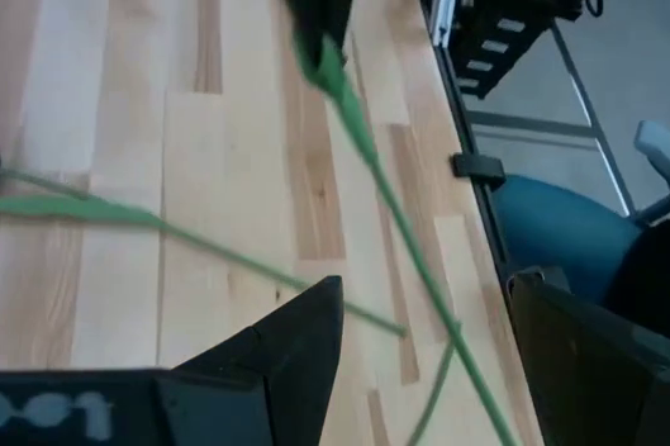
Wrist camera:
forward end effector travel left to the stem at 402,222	25 cm
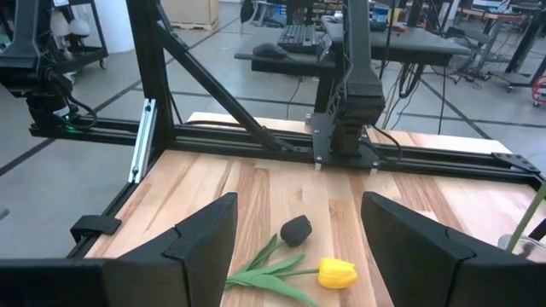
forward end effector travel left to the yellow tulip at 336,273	15 cm
